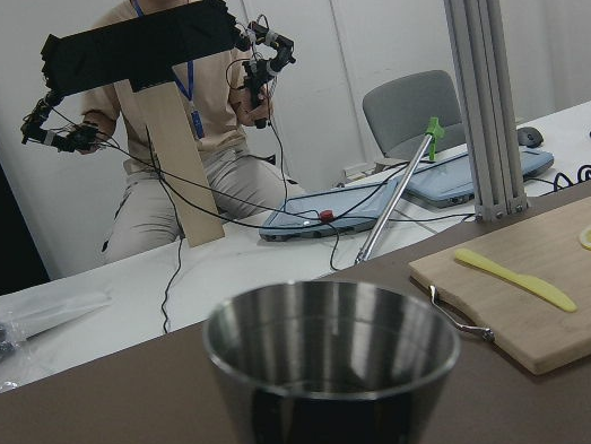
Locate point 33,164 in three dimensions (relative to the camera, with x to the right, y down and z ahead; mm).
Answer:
(-1172, -258, 2301)

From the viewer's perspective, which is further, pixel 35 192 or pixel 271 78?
pixel 35 192

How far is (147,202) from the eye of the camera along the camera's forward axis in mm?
1524

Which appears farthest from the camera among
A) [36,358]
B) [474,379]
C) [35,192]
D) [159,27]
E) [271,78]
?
[35,192]

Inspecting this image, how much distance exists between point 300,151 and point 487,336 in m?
2.230

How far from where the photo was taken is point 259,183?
157.1 cm

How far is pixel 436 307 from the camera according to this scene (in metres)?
0.571

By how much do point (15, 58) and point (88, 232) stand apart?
82.4 cm

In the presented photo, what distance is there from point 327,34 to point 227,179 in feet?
4.207

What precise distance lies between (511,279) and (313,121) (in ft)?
7.137

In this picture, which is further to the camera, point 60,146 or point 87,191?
point 87,191

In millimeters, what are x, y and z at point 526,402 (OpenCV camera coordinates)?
(184, 145, 431)

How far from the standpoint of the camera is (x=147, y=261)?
4.210 ft

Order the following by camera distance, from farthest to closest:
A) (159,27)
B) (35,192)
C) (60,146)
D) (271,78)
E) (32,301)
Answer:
(35,192) → (60,146) → (271,78) → (159,27) → (32,301)

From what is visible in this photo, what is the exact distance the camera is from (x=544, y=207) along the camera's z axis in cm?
73.8

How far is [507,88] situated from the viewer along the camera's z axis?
69.6 centimetres

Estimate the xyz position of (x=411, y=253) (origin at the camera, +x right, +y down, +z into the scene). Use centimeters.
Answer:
(15.8, 4.3, 72.3)

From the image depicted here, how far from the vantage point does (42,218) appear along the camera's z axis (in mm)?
2369

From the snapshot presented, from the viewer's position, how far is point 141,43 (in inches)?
44.54

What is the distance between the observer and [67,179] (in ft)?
7.738

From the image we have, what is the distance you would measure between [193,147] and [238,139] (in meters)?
0.487

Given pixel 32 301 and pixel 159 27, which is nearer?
pixel 32 301
